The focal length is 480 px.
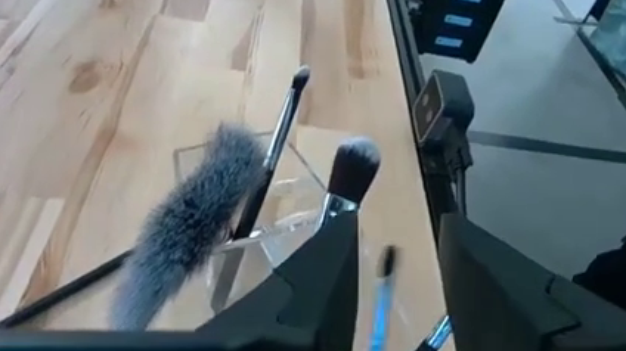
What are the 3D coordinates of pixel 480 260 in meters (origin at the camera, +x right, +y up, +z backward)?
(0.028, -0.014, -0.078)

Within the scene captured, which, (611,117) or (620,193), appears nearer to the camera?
(620,193)

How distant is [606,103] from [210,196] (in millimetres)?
2318

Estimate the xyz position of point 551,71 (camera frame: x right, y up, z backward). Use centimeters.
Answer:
(111.5, 48.6, -210.6)

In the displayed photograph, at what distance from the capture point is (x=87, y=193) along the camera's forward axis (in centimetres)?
30.0

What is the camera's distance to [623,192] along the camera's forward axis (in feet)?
5.358

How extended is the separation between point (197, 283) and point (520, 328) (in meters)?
0.228

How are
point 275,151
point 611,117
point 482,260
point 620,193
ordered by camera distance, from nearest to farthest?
point 482,260 → point 275,151 → point 620,193 → point 611,117

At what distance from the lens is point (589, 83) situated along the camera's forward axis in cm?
209.7

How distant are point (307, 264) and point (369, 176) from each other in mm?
135

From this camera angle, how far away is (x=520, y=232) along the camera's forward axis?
1435mm

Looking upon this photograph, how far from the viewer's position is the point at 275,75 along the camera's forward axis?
1.327 feet

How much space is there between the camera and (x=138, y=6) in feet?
1.434

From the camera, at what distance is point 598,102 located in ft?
6.573

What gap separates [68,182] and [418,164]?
235 mm

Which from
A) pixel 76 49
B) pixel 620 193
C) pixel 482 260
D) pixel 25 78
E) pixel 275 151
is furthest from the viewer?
pixel 620 193

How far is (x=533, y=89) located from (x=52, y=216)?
81.10 inches

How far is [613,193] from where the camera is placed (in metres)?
1.618

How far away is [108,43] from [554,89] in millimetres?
2048

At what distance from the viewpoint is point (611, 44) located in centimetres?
220.0

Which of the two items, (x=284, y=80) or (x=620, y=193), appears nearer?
(x=284, y=80)

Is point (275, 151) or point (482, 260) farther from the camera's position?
point (275, 151)

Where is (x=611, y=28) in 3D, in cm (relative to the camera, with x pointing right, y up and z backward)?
(149.1, 73.2, -220.0)
